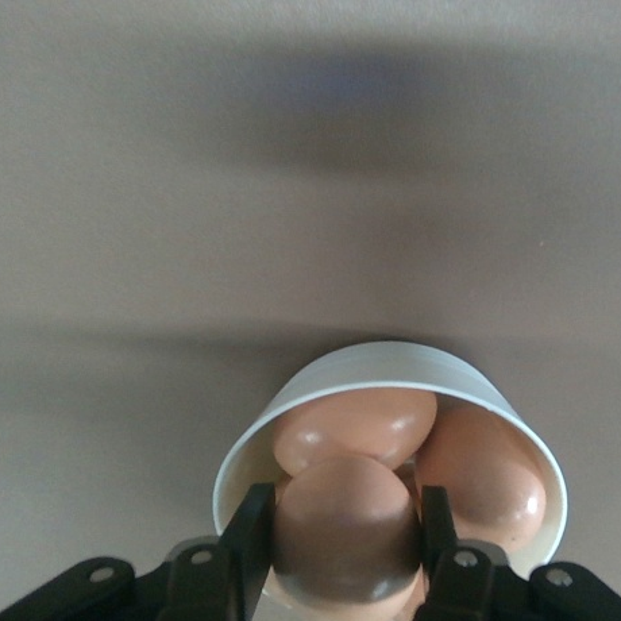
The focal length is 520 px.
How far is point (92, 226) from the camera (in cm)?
17.3
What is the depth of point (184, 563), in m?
0.114
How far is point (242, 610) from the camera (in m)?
0.123
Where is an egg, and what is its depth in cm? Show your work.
Position in the image: (477, 455)
Opposite edges: (425, 445), (543, 513)
Apparent span = √((543 - 425)² + (513 - 445)²) = 136 px
Real span ≈ 4.4 cm
Distance from the camera = focal length × real span / apparent span = 520 × 4.4 / 136 = 16.8 cm
